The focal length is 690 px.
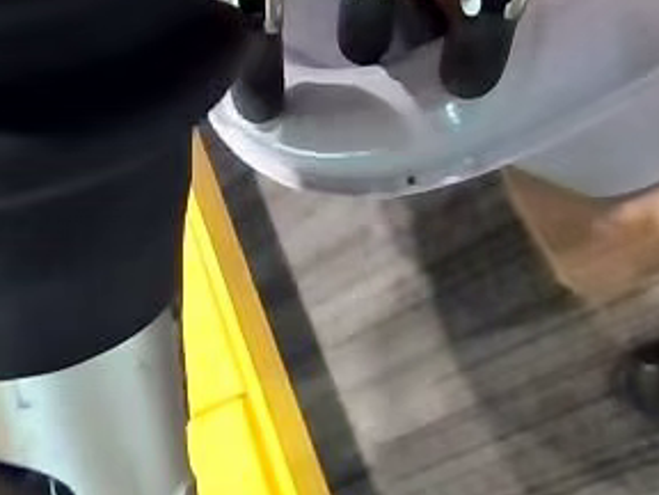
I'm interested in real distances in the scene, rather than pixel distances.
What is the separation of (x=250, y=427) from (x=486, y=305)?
26.2cm

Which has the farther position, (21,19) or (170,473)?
(170,473)

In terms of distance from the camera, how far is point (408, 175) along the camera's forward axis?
0.166 meters

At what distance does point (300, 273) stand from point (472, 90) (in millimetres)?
594

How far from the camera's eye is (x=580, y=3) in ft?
0.498

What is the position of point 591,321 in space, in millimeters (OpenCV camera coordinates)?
(220, 61, 616)

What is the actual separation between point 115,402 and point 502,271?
610mm

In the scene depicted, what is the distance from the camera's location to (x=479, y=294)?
0.655 meters

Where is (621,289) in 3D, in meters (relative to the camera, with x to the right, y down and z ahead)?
(0.233, 0.032, 0.587)

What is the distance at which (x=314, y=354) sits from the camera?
2.340ft

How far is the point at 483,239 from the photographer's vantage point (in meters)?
0.661

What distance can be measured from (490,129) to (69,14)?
12.6 centimetres

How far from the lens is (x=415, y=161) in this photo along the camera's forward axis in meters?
0.164

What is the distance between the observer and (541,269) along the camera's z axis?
63.6cm

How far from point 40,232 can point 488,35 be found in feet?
0.333

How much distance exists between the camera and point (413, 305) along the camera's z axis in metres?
0.680

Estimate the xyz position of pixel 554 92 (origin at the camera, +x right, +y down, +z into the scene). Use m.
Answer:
(0.049, -0.034, 0.156)

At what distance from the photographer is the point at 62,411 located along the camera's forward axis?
6.3 centimetres

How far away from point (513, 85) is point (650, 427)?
0.514 m
